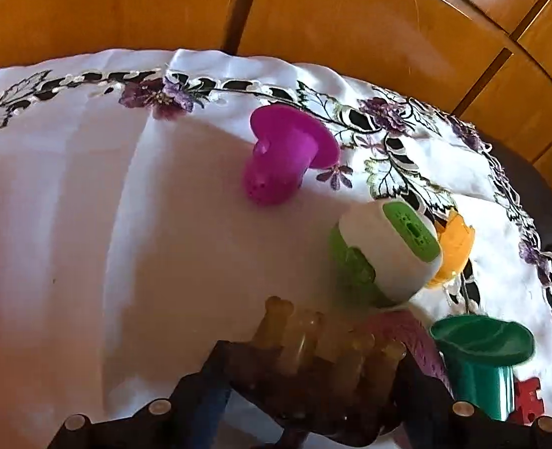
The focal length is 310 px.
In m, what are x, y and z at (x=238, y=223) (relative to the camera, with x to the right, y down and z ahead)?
(-0.019, -0.001, 0.159)

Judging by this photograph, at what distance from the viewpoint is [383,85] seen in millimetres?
388

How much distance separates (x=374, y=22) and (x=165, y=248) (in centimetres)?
35.4

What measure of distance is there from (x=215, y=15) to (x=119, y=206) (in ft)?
0.854

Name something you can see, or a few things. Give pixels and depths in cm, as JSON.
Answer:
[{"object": "white embroidered cloth", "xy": [89, 242], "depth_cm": 12.6}, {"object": "green funnel-shaped cup", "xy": [483, 362], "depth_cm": 9.3}, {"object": "purple plastic cup", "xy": [288, 158], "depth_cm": 15.8}, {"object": "brown hairbrush", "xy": [318, 367], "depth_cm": 8.3}]

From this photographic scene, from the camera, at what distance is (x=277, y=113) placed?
156 millimetres

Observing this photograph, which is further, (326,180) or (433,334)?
(326,180)

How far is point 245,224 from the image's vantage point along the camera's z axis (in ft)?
0.526

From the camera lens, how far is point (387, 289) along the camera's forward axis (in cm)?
12.3

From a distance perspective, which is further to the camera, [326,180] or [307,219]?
[326,180]

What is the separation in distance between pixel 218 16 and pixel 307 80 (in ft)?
0.440

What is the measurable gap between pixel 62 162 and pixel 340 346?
17.7 cm

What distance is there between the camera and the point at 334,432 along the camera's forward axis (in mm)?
70

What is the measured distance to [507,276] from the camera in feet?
0.679

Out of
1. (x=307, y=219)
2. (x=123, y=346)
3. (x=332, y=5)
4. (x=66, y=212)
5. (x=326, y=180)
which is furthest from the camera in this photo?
(x=332, y=5)

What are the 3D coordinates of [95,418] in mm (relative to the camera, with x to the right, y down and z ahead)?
(-72, 70, 85)

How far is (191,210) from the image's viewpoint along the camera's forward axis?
15.5 cm

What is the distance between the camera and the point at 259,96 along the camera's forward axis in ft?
0.765
